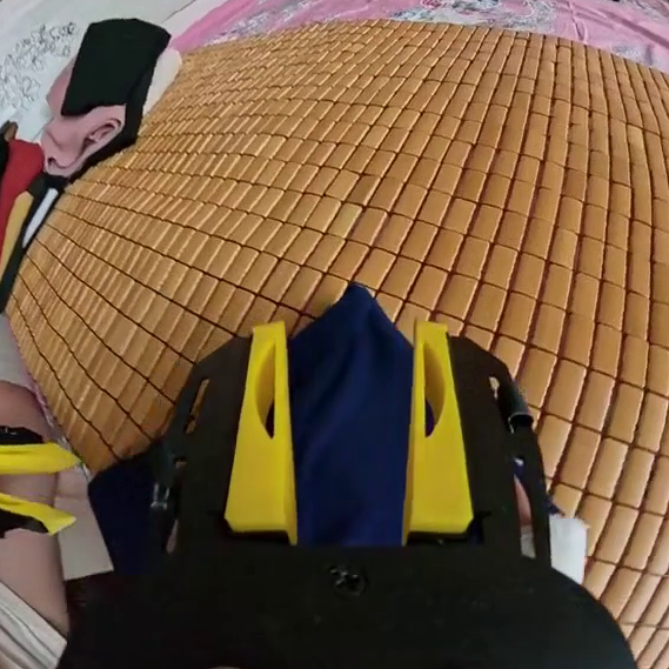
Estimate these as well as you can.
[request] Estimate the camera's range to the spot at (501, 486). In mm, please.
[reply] 63
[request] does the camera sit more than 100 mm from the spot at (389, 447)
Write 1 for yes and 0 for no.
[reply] 1
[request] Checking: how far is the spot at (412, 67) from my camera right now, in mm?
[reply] 383
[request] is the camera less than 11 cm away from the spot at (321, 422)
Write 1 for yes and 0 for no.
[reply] 0
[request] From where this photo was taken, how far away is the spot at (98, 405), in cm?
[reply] 31.2
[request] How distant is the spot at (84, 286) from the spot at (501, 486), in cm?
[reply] 53.2
